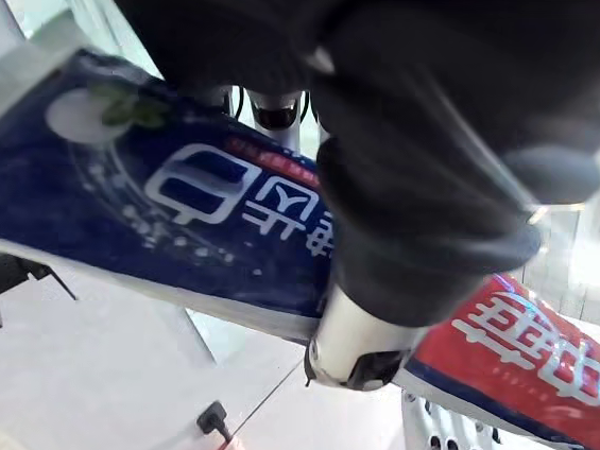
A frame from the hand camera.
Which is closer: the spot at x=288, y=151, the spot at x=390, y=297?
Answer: spot at x=390, y=297
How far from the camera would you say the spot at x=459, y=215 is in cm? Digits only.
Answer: 5.9
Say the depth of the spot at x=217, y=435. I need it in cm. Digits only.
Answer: 71.8
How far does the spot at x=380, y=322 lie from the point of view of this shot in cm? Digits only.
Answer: 7.9
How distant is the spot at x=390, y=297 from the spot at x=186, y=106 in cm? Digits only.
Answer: 8.8
